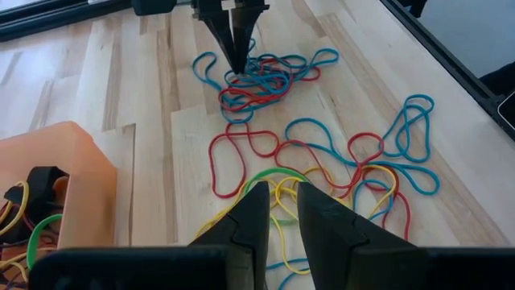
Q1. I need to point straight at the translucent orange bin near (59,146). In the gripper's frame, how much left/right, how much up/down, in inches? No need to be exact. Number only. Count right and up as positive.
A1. [-8, -1]

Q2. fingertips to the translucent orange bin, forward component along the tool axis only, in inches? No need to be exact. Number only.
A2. 5

